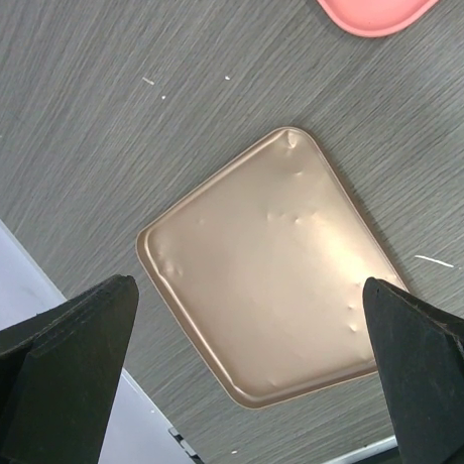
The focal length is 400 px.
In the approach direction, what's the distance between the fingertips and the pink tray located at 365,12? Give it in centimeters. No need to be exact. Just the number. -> 16
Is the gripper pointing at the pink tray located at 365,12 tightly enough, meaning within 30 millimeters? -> no
